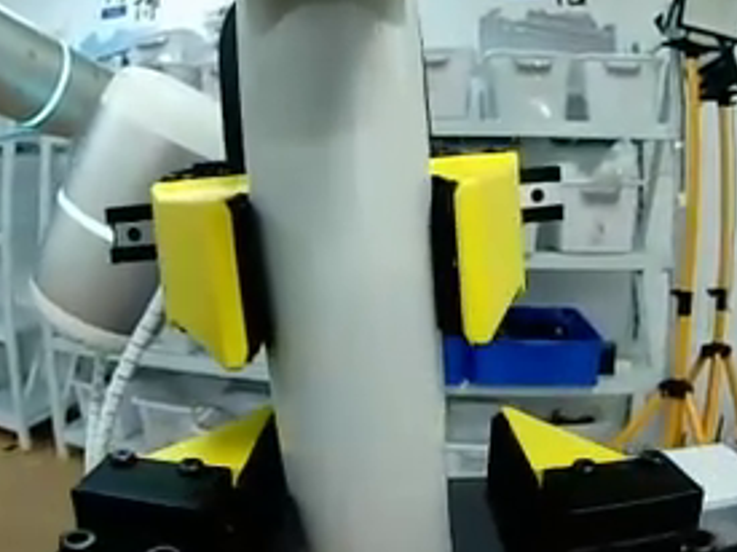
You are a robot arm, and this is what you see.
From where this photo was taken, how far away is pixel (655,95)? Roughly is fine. 1.60 m.
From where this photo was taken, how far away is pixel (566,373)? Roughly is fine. 1.69 m.
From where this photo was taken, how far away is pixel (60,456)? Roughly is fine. 2.14 m.
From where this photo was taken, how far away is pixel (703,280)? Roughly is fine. 2.09 m.
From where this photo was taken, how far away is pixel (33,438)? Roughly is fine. 2.26 m.
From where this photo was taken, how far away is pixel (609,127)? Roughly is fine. 1.64 m.
